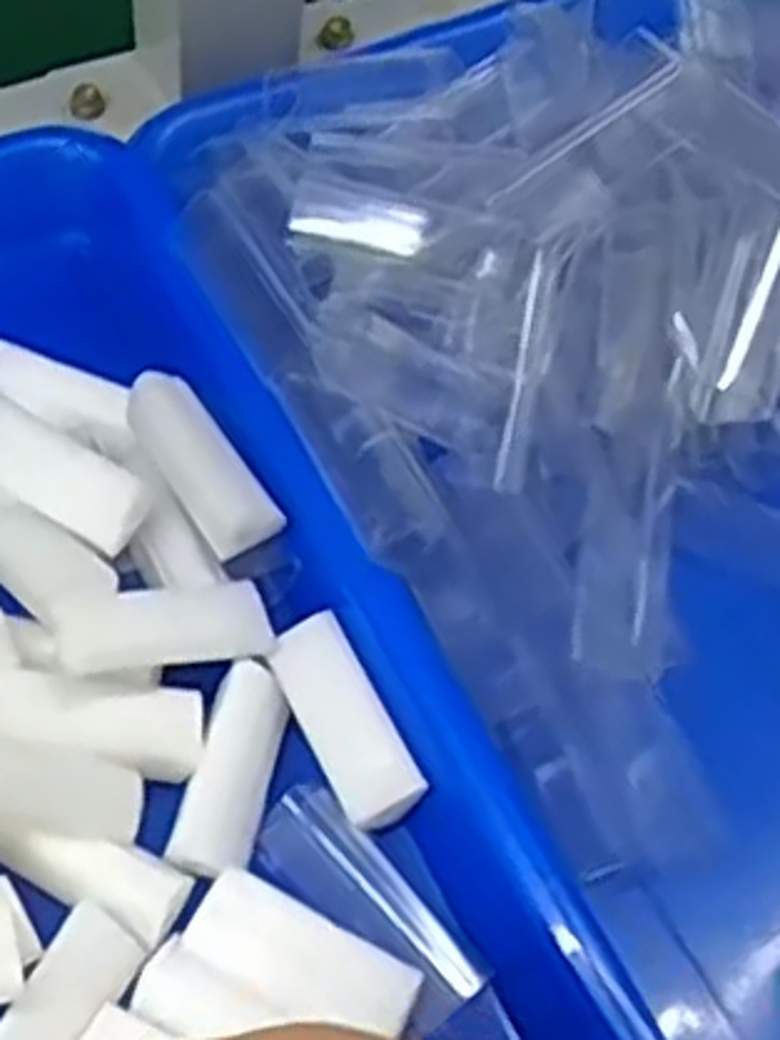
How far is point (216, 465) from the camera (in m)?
0.317
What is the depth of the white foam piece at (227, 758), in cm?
30.3
